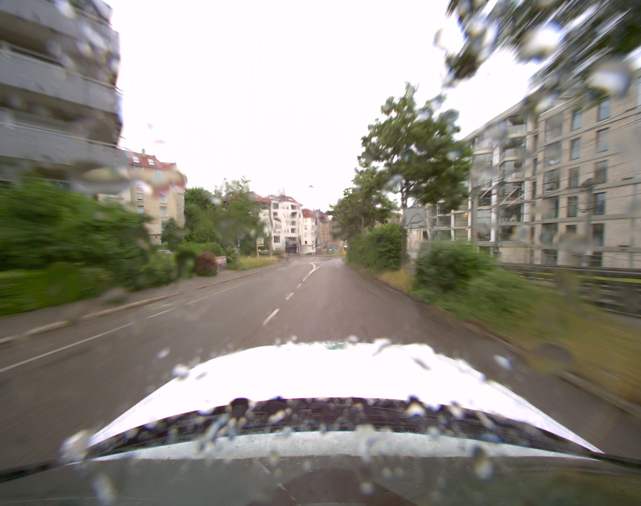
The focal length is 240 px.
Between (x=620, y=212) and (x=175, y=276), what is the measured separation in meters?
35.2

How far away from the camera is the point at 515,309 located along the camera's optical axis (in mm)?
4316

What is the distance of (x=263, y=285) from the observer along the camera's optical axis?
42.7ft

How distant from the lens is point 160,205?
183ft

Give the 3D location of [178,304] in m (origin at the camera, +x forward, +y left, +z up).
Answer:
(8.17, 5.01, -1.77)

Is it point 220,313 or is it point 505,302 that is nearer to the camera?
point 505,302

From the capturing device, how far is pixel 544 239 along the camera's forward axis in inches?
1087

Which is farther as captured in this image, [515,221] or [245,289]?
[515,221]

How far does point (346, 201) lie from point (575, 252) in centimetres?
2466

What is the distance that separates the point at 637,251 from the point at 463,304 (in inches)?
1077

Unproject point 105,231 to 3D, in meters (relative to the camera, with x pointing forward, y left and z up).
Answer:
(9.10, 8.33, 0.76)

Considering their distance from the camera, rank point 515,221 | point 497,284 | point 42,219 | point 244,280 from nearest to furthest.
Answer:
point 497,284 < point 42,219 < point 244,280 < point 515,221

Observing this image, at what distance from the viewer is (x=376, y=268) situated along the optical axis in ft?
48.8

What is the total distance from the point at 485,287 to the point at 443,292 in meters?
1.94

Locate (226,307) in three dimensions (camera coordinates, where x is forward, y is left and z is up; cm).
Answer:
(745, 306, -171)

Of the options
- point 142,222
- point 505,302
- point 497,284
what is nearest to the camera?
point 505,302

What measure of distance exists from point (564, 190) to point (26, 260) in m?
39.0

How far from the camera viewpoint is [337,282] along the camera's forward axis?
13069 mm

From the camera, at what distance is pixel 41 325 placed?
221 inches

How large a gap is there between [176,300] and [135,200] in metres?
57.8

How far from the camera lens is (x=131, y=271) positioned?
9971mm

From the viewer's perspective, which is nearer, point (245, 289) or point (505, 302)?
point (505, 302)

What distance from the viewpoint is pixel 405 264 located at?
12.1 m
